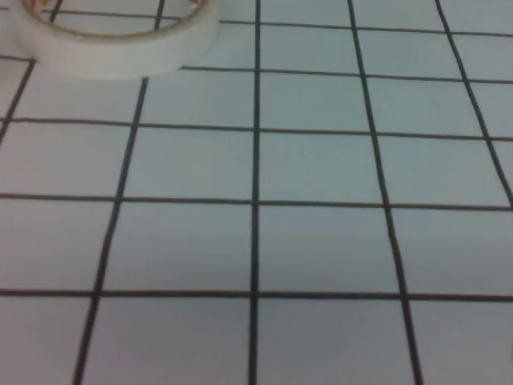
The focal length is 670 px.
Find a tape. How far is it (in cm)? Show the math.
Pixel: (91, 55)
Edges: (11, 12), (217, 12)
Apparent size = 217 − 11 = 206 px
Actual size ≈ 8.9 cm
Depth = focal length × actual size ÷ apparent size = 670 × 8.9 ÷ 206 = 28.9 cm
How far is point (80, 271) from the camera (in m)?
0.217
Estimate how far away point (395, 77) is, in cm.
31.5
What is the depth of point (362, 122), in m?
0.288
